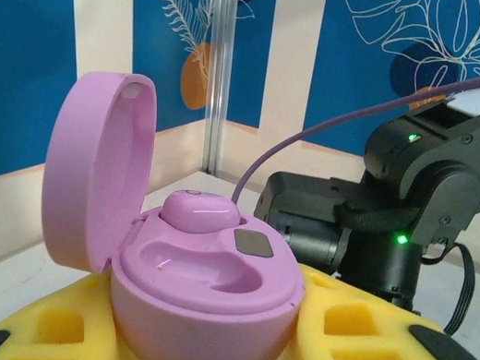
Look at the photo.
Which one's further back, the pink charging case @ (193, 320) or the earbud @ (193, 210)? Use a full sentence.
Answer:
In this photo, of the pink charging case @ (193, 320) and the earbud @ (193, 210), the more distant one is the earbud.
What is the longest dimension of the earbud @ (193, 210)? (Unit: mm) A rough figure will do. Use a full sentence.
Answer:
A ruler laid along the earbud @ (193, 210) would read about 20 millimeters.
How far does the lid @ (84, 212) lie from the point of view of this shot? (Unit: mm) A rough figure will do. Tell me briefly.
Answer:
The camera is separated from the lid @ (84, 212) by 60 millimeters.
